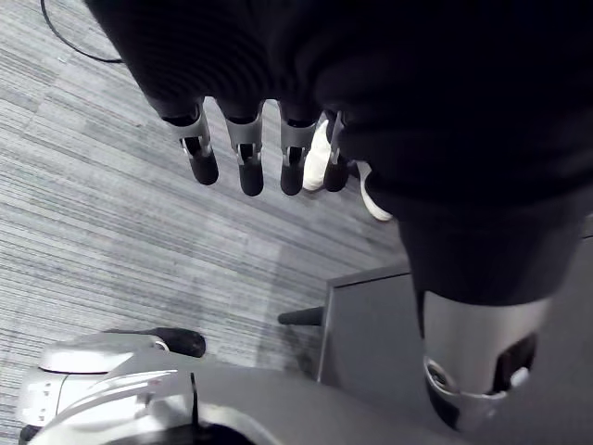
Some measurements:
depth reading for pixel column 560, row 386 ... 17.4 cm
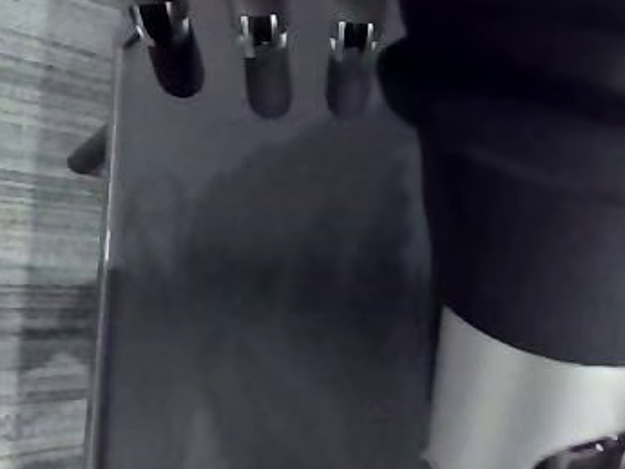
depth reading for pixel column 191, row 75 ... 16.3 cm
